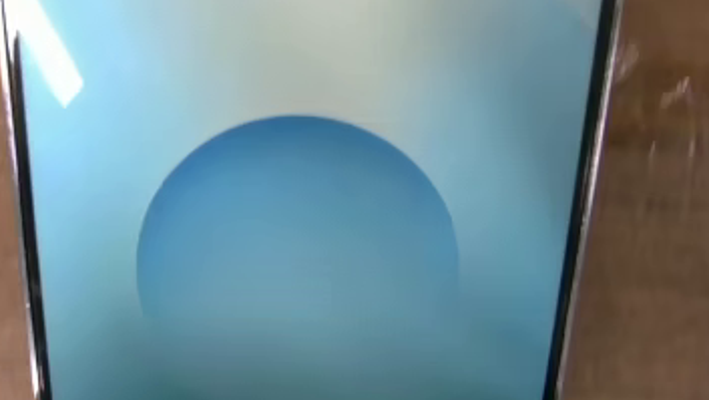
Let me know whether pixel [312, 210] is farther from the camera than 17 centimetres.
No.
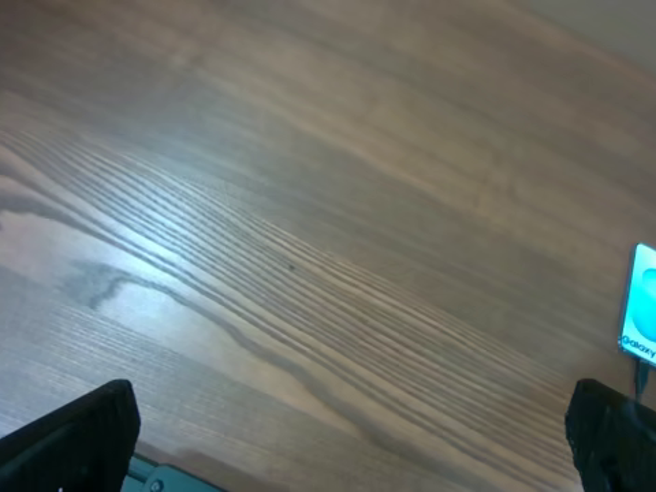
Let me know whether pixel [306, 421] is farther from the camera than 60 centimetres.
No.
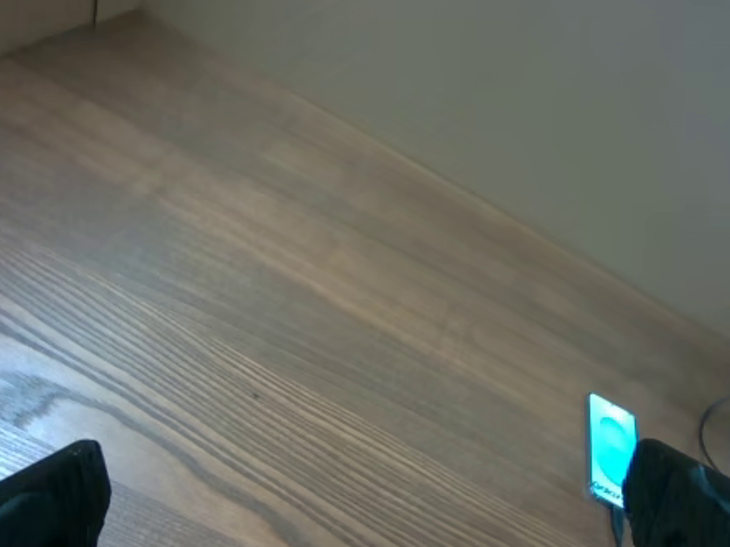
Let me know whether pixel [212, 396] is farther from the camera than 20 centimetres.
Yes.
